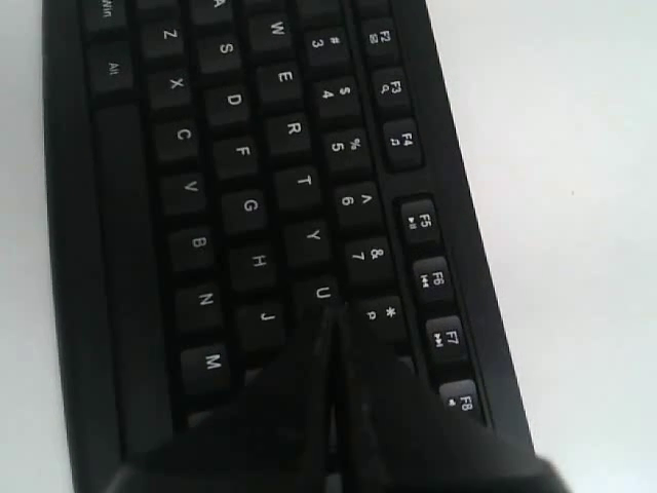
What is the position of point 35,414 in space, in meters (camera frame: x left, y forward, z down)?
(0.098, 0.171, 0.063)

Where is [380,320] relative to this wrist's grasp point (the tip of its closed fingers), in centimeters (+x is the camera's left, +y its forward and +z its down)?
(-1.5, 3.7, -0.4)

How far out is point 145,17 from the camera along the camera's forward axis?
0.180 meters

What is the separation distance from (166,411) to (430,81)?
136 millimetres

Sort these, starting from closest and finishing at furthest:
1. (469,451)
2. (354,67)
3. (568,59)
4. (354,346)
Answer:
1. (469,451)
2. (354,346)
3. (354,67)
4. (568,59)

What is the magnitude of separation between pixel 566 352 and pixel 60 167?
0.186 m

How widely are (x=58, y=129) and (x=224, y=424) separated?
0.490 ft

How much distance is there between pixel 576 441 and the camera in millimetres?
171

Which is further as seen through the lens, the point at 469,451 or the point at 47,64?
the point at 47,64

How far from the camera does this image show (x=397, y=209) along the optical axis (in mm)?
165

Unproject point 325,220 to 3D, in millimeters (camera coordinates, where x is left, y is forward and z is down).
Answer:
(1, 166, -2)

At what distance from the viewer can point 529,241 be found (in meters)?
0.184

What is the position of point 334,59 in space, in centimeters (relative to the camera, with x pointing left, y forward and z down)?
(-0.2, 17.4, -5.7)

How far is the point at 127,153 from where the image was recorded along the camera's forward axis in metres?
0.171

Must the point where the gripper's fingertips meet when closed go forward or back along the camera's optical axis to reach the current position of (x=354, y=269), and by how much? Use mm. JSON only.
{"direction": "forward", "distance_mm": 40}

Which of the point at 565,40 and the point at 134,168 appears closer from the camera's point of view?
the point at 134,168

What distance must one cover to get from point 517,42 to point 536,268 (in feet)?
0.290

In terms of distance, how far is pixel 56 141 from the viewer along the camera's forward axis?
177 millimetres

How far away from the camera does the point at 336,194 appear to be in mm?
166

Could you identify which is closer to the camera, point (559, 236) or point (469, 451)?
point (469, 451)

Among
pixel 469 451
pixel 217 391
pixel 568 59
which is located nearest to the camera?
pixel 469 451

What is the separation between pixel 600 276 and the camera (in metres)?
0.182

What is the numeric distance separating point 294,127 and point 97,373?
100 millimetres

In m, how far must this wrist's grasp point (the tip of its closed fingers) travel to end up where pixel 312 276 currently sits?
0.045

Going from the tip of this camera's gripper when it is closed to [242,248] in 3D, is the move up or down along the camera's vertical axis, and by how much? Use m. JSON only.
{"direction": "up", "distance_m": 0.027}

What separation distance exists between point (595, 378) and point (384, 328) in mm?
79

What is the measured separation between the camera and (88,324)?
16.4cm
